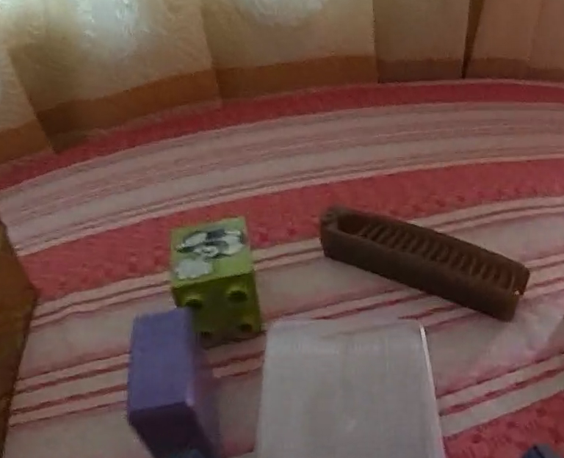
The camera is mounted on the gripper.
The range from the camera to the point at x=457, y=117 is 350 mm.
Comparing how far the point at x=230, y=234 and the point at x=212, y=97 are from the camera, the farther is the point at x=212, y=97.
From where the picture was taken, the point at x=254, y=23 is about 368 mm away.
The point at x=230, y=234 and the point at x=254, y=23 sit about 265 mm from each other.
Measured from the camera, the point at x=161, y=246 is 230 mm away.
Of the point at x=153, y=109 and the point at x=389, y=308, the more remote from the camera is the point at x=153, y=109.
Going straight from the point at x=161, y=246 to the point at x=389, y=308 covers 122 mm.
